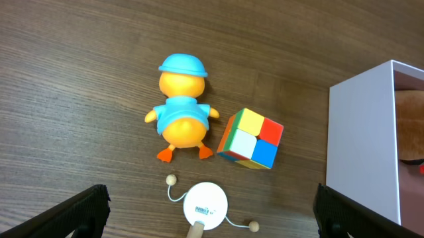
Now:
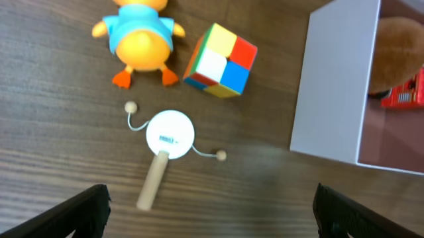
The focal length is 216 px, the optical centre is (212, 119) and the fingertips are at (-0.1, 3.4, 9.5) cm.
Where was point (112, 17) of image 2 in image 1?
[161, 107]
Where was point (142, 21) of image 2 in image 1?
[185, 110]
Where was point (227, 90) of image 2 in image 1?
[258, 165]
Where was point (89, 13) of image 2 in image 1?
[141, 101]
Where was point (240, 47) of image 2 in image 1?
[268, 127]
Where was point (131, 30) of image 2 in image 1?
[176, 118]
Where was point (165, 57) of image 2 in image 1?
[202, 136]
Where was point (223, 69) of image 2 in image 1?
[253, 147]
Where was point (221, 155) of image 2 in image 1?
[254, 227]
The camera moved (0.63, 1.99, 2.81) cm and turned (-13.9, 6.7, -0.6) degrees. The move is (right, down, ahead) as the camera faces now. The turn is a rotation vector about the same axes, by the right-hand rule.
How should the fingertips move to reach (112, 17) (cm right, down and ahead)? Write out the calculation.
In image 1: (161, 107)
Lens distortion: small
With the camera's turn undone = (161, 107) rotated by (13.9, -6.7, 0.6) degrees = (131, 50)
Disparity in y = 50 − 17 = 33 px
Pixels from centre = 50 − 119 = -69 px
Depth = (focal length × move down − pixels from centre × move ahead) / disparity = (216 × 1.99 − (-69) × 2.81) / 33 = (429.84 − (-193.89)) / 33 = 623.73 / 33 = 18.9 cm
Right of the camera ≈ -8.9 cm
Down from the camera ≈ -9.1 cm
From the fingertips = (right, down, depth) − fingertips = (-8.9, -9.1, 18.9) − (-0.1, 3.4, 9.5) = (-8.8, -12.5, 9.4) cm
Between the fingers? no
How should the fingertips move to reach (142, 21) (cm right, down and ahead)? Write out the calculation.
In image 1: (185, 110)
Lens distortion: small
With the camera's turn undone = (185, 110) rotated by (13.9, -6.7, 0.6) degrees = (157, 55)
Disparity in y = 55 − 21 = 34 px
Pixels from centre = 55 − 119 = -64 px
Depth = (focal length × move down − pixels from centre × move ahead) / disparity = (216 × 1.99 − (-64) × 2.81) / 34 = (429.84 − (-179.84)) / 34 = 609.68 / 34 = 17.9 cm
Right of the camera = (x − centre x) × depth / focal length = (142 − 212) × 17.9 / 216 = -5.8 cm
Down from the camera = (y − centre y) × depth / focal length = (21 − 119) × 17.9 / 216 = -8.1 cm
From the fingertips = (right, down, depth) − fingertips = (-5.8, -8.1, 17.9) − (-0.1, 3.4, 9.5) = (-5.7, -11.5, 8.4) cm
Between the fingers? no
